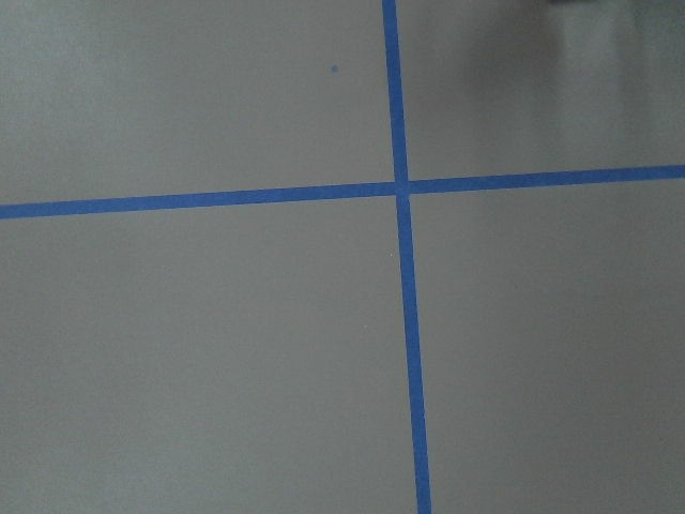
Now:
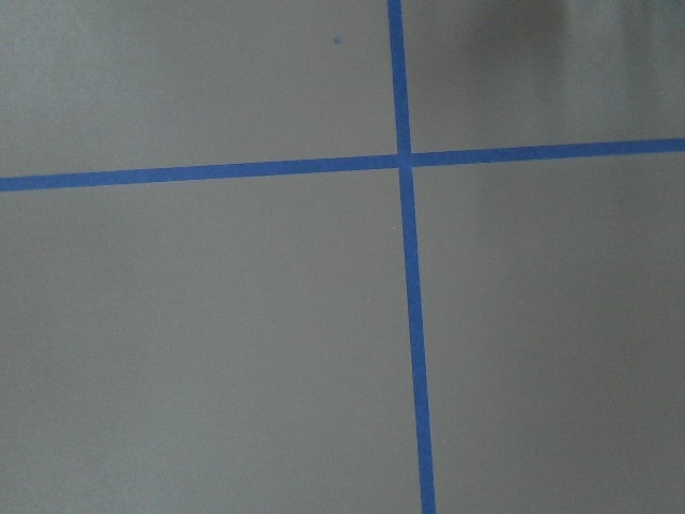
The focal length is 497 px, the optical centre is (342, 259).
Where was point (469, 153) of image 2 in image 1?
[466, 180]
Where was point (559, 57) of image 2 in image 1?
[555, 84]
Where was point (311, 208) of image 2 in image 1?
[310, 235]
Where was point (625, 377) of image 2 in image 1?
[621, 402]
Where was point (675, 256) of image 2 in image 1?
[671, 282]
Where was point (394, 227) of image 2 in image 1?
[391, 254]
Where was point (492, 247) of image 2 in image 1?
[489, 274]
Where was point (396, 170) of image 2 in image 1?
[393, 197]
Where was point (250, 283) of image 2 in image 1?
[249, 309]
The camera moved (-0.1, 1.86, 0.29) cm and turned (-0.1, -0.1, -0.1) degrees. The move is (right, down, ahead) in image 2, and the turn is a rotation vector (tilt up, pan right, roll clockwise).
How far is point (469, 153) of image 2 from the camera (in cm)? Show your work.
In image 1: (466, 180)
Lens distortion: small
Without the rotation = (466, 180) rotated by (0.1, 0.1, 0.1) degrees = (467, 179)
Disparity in y = 179 - 153 = 26 px
Pixels from centre = 179 - 259 = -80 px
Depth = (focal length * move down - pixels from centre * move ahead) / disparity = (497 * 1.86 - (-80) * 0.29) / 26 = (924.42 - (-23.2)) / 26 = 947.62 / 26 = 36.4 cm
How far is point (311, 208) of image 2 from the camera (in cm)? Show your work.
In image 1: (310, 235)
Lens distortion: small
Without the rotation = (310, 235) rotated by (0.1, 0.1, 0.1) degrees = (311, 234)
Disparity in y = 234 - 208 = 26 px
Pixels from centre = 234 - 259 = -25 px
Depth = (focal length * move down - pixels from centre * move ahead) / disparity = (497 * 1.86 - (-25) * 0.29) / 26 = (924.42 - (-7.25)) / 26 = 931.67 / 26 = 35.8 cm
